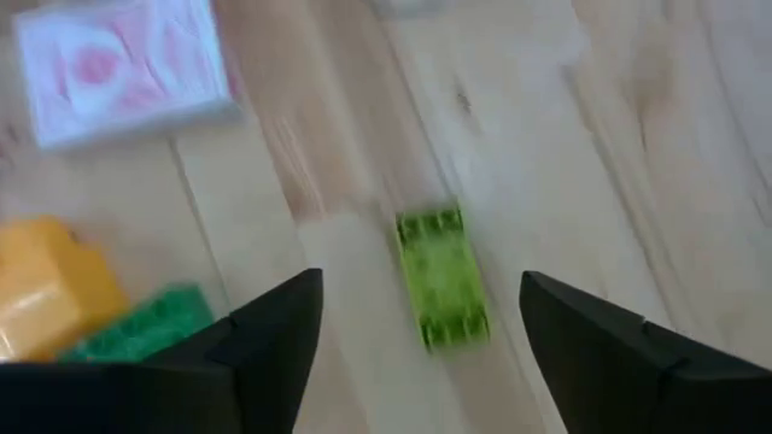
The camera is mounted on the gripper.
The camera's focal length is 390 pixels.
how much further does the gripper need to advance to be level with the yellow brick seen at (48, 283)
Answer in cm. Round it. ~5 cm.
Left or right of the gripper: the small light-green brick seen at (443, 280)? Right.
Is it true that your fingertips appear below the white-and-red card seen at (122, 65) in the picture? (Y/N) Y.
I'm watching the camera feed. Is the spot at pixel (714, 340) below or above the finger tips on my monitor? Below.
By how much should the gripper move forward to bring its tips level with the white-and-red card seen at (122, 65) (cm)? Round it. ~10 cm.
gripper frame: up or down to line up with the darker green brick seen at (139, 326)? Down.
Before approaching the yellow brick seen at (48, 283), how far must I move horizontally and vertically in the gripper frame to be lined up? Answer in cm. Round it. Left by 15 cm, down by 3 cm.
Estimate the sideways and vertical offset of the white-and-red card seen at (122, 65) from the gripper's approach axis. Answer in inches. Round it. Left by 5 in, up by 2 in.
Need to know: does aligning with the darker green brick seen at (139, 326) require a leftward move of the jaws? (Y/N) Y.
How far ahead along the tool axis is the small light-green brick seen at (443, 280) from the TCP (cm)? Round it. ~6 cm.
